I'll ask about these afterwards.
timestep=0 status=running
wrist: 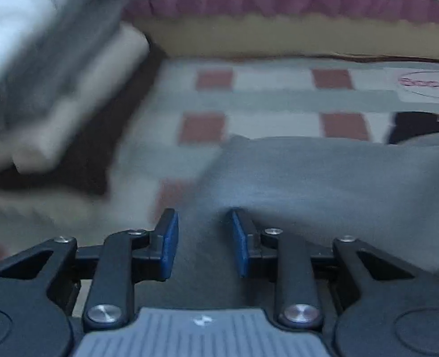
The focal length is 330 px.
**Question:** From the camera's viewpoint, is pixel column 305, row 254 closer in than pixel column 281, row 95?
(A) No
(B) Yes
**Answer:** (B) Yes

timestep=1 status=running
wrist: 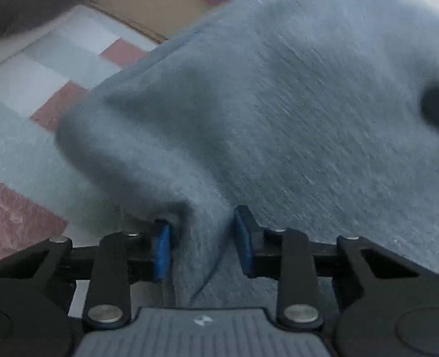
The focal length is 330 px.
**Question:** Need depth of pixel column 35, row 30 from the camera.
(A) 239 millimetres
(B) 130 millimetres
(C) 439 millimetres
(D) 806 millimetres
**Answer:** (A) 239 millimetres

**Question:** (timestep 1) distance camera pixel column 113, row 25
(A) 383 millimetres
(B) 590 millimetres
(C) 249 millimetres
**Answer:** (A) 383 millimetres

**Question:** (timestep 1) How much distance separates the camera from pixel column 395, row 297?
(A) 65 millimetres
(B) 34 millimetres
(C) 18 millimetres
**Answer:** (A) 65 millimetres

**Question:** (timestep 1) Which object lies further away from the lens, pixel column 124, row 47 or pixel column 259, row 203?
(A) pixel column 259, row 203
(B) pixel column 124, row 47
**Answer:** (B) pixel column 124, row 47

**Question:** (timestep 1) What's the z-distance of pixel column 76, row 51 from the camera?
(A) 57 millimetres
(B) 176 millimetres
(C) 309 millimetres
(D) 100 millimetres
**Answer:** (C) 309 millimetres

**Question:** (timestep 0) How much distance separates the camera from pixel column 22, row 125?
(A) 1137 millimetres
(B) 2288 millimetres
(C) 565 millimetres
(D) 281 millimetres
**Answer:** (D) 281 millimetres

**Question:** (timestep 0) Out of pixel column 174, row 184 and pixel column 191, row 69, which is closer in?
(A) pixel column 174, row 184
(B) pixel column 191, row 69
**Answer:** (A) pixel column 174, row 184

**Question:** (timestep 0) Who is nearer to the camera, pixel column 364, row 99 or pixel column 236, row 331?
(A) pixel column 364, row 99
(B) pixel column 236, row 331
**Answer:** (B) pixel column 236, row 331

